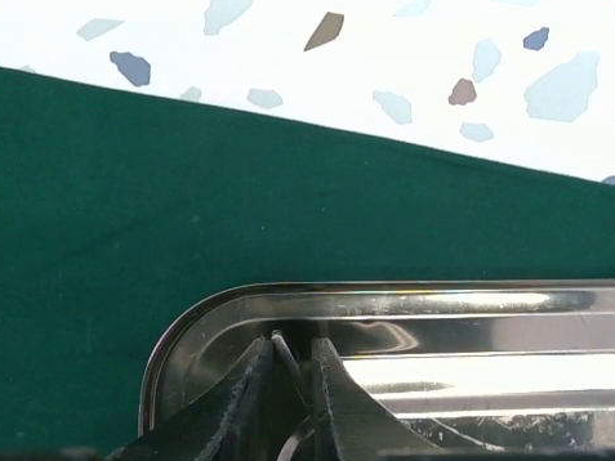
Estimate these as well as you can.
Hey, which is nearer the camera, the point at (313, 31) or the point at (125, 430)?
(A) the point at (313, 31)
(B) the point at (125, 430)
B
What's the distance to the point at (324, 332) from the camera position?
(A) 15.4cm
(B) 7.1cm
A
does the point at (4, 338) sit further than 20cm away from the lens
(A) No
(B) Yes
A
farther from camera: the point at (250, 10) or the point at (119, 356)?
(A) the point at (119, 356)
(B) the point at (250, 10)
B
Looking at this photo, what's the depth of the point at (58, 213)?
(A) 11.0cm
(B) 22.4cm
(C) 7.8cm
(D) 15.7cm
D
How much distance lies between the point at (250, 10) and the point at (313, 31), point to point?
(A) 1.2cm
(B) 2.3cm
B
